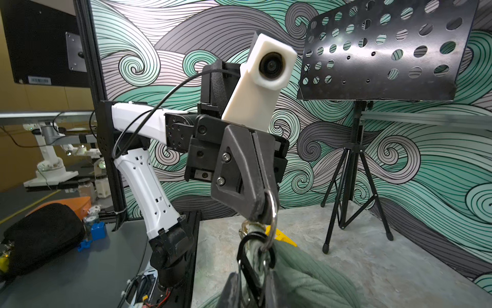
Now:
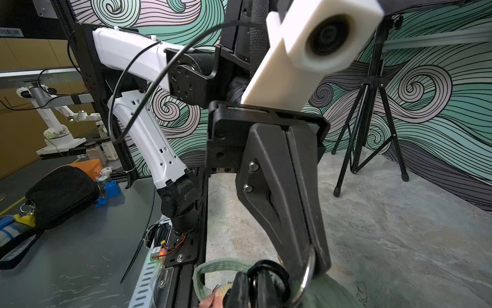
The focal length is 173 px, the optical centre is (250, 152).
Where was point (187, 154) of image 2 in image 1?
[181, 198]
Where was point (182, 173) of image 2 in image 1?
[175, 222]
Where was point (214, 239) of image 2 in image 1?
[200, 296]
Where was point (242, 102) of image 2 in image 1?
moved
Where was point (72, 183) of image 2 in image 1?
[58, 222]
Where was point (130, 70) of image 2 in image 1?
moved
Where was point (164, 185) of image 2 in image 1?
[157, 234]
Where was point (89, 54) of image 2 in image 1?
moved
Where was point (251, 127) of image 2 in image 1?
moved
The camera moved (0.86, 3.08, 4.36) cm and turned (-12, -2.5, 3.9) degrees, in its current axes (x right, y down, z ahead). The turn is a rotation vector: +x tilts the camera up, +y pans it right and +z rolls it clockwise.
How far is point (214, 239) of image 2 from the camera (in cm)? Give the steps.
Match in image 1: (200, 296)
Lens distortion: small, but non-square pixels can throw off triangulation
Depth by eye ≈ 41.2 cm
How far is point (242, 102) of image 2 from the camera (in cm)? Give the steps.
Match in image 1: it moved, so can't triangulate
Depth by eye ≈ 12.3 cm
